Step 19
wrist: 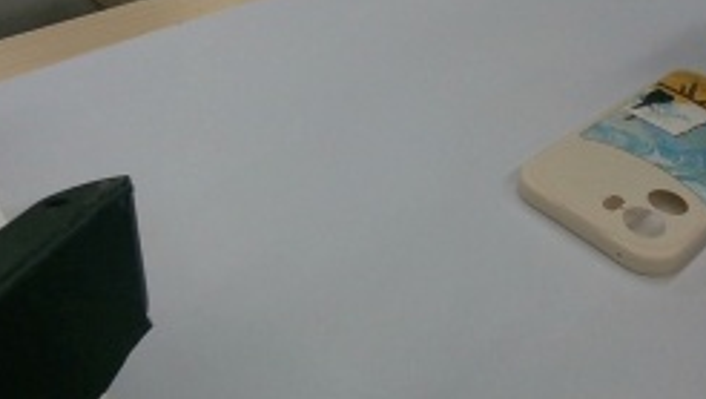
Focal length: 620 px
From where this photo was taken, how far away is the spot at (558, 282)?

about 0.255 m

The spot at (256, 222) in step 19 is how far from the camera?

about 0.280 m

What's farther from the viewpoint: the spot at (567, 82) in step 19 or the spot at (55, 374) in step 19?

the spot at (567, 82) in step 19

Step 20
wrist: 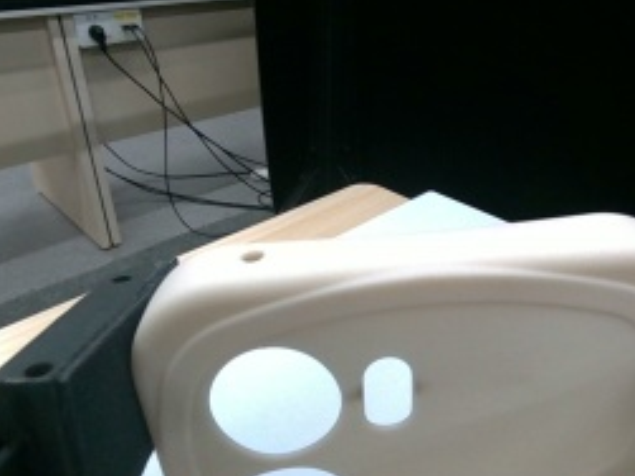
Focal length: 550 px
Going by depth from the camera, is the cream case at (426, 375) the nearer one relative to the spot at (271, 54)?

yes

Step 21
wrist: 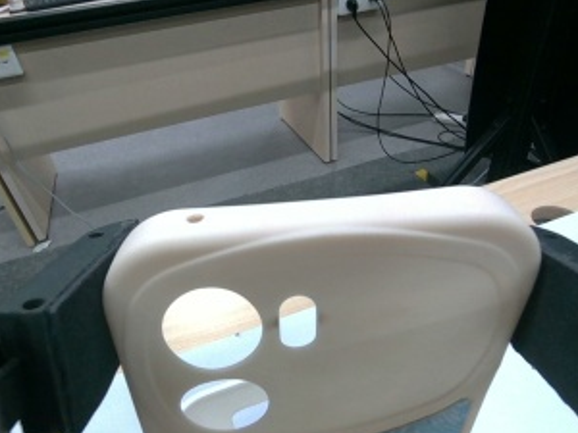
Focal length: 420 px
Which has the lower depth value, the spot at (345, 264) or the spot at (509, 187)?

the spot at (345, 264)

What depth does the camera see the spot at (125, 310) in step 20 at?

about 0.081 m

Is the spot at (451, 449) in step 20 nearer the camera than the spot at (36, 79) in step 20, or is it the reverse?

the spot at (451, 449) in step 20

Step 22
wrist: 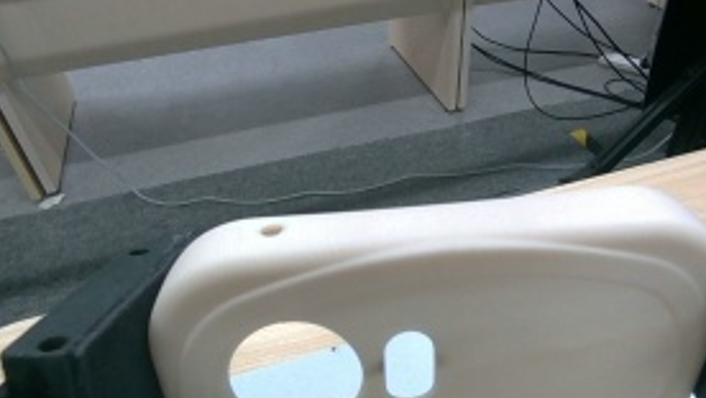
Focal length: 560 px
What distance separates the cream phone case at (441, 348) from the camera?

about 0.079 m

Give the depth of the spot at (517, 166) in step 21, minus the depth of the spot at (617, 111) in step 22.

-0.240 m

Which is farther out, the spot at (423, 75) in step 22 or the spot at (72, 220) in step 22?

the spot at (423, 75) in step 22

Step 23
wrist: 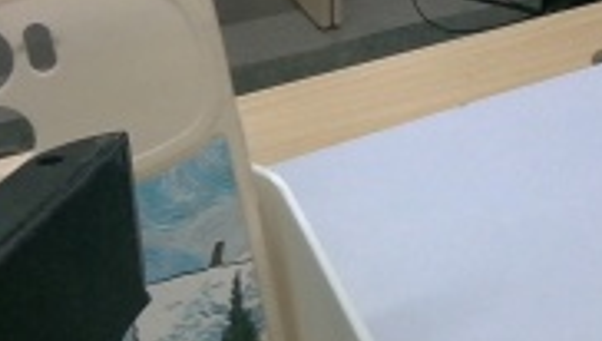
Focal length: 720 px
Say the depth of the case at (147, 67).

about 0.200 m

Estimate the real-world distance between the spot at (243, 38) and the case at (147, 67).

about 1.644 m

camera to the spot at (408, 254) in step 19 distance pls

about 0.267 m

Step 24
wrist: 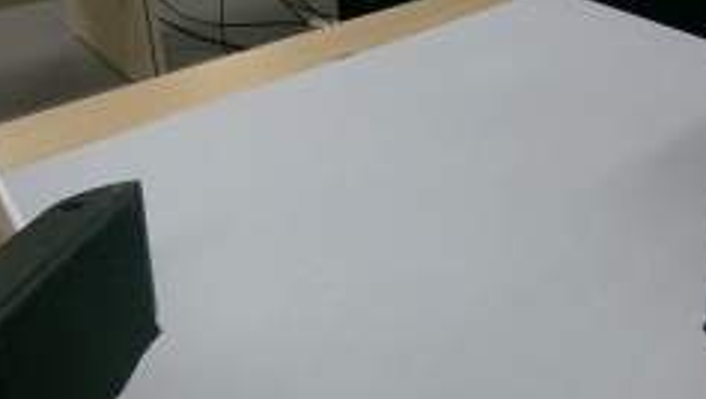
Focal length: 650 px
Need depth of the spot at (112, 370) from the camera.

about 0.086 m

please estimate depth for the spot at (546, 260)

about 0.322 m

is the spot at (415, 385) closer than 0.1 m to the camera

no

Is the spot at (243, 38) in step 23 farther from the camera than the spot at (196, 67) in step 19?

yes

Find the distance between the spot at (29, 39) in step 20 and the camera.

about 1.380 m

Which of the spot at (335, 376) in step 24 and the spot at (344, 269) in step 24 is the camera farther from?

the spot at (344, 269) in step 24

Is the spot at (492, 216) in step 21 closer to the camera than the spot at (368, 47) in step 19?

yes

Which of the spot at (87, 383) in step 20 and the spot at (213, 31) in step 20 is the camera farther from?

the spot at (213, 31) in step 20

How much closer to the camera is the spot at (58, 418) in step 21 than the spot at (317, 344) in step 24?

0.209 m

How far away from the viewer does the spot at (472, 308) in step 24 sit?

about 0.295 m

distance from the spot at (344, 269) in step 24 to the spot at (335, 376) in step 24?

about 0.063 m

